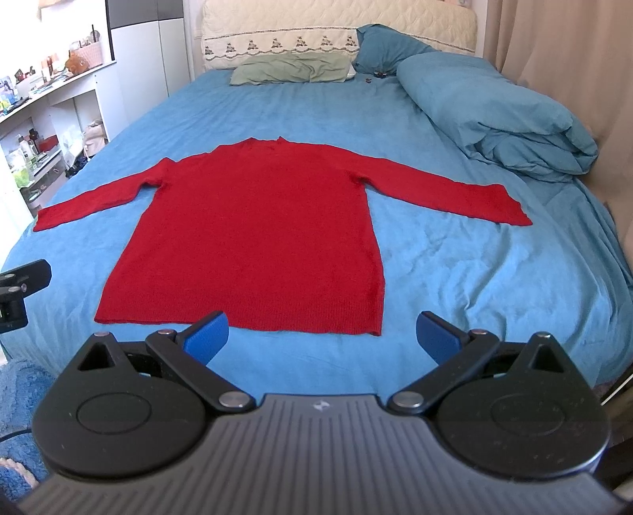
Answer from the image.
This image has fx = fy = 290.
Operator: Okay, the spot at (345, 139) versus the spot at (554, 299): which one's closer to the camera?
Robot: spot at (554, 299)
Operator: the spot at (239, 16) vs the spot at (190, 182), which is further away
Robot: spot at (239, 16)
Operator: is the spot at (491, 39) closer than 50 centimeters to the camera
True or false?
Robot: False
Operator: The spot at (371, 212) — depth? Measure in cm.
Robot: 56.6
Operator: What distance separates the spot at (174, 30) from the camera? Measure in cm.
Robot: 128.8
